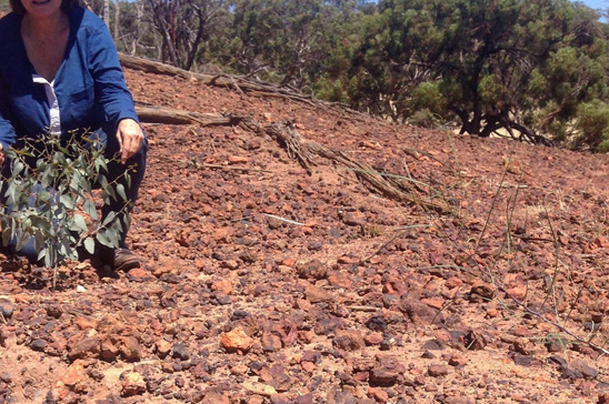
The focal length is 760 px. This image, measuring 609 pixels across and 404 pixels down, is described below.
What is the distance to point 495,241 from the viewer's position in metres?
3.52

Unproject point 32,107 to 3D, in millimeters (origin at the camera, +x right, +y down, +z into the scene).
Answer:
(-1042, -364, 2892)

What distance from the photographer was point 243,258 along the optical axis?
313 centimetres

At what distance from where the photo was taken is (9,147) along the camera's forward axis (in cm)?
278

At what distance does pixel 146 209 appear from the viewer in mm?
3707

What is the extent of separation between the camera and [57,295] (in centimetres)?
261

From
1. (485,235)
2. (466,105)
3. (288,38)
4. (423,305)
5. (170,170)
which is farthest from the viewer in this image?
(288,38)

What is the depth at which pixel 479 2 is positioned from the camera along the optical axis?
1276cm

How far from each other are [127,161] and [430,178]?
7.03 ft

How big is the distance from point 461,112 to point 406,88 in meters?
1.16

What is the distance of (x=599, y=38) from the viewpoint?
12705 mm

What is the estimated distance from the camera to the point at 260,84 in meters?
6.74

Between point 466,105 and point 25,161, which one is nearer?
point 25,161

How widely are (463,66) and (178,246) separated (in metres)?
10.4

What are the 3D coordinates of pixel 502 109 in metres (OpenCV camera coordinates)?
(3.20, -1.50, 12.51)

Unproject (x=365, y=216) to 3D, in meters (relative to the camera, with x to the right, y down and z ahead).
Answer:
(0.30, 0.07, 3.79)

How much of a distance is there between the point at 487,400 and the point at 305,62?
15.7m

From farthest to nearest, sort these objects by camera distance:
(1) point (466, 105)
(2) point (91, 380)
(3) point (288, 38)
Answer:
(3) point (288, 38) > (1) point (466, 105) > (2) point (91, 380)

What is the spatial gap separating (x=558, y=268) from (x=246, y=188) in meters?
1.66

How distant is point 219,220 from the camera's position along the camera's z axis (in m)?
3.62

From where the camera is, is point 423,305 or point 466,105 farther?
point 466,105

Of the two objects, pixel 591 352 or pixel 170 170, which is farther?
pixel 170 170

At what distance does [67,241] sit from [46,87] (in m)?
0.64
